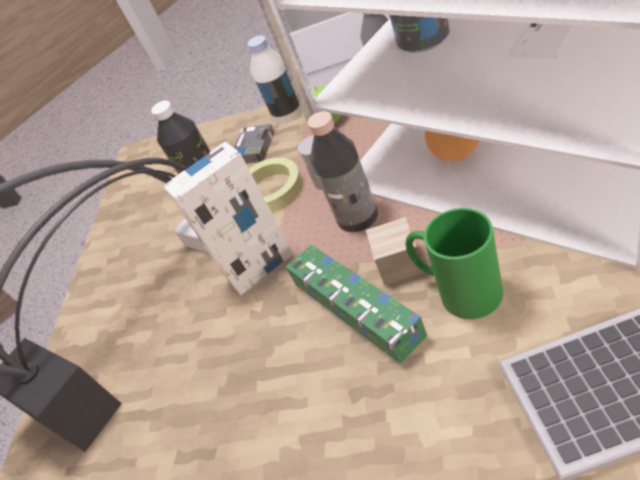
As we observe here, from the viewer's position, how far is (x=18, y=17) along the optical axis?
9.050 feet

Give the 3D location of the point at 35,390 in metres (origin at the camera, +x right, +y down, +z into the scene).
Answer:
(-0.328, 0.174, 0.700)

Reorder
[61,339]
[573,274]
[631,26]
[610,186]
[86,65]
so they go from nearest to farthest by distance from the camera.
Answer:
1. [631,26]
2. [573,274]
3. [610,186]
4. [61,339]
5. [86,65]

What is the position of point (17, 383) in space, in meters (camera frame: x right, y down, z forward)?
(-0.358, 0.170, 0.717)

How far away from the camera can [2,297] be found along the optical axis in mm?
1916

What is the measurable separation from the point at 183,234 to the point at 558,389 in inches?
22.09

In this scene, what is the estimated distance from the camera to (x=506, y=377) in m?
0.624

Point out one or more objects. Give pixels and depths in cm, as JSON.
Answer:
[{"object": "bottle", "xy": [341, 175], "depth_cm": 77.0}]

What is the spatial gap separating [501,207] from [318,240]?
0.826 ft

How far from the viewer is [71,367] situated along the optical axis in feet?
2.317

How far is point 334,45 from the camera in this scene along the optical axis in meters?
1.988

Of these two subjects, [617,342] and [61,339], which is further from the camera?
[61,339]

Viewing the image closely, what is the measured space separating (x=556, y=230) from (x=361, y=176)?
250 mm

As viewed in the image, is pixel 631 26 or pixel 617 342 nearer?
pixel 631 26

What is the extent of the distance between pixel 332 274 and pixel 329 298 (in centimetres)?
3.7

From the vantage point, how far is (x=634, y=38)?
0.692 m

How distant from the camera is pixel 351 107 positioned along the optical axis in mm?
777

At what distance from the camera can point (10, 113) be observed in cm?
285.5
